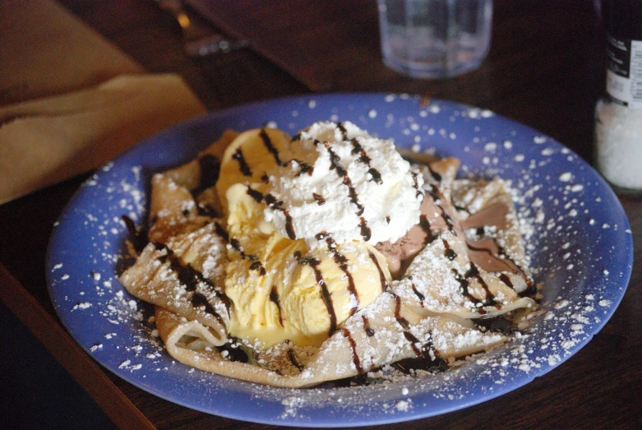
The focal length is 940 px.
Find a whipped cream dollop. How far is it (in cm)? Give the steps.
Location: (343, 187)
Edge pixels: (269, 182), (422, 192)
Size in pixels = sqrt((422 - 269)^2 + (192 - 182)^2) = 153 px
Physical size: about 6.8 cm
Depth = focal length * physical size / size in pixels = 940 * 6.8 / 153 = 41.8 cm
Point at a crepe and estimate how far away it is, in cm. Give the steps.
Location: (370, 330)
Edge pixels: (123, 284), (531, 284)
Size in pixels = 531 - 123 = 408 px
Physical size: about 18.2 cm
Depth = focal length * physical size / size in pixels = 940 * 18.2 / 408 = 41.9 cm
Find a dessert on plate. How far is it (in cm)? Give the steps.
Location: (327, 260)
Edge pixels: (133, 250), (528, 263)
Size in pixels = sqrt((528 - 133)^2 + (263 - 250)^2) = 395 px
Physical size: about 17.6 cm
Depth = focal length * physical size / size in pixels = 940 * 17.6 / 395 = 41.9 cm
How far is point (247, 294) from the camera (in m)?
0.414
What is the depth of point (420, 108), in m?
0.522
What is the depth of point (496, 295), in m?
0.412
